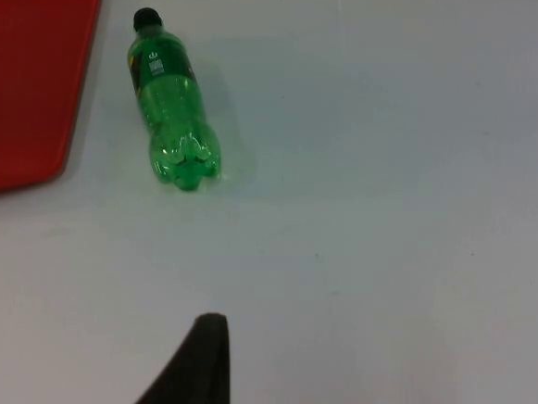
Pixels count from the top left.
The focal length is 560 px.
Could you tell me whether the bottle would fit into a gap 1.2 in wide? No.
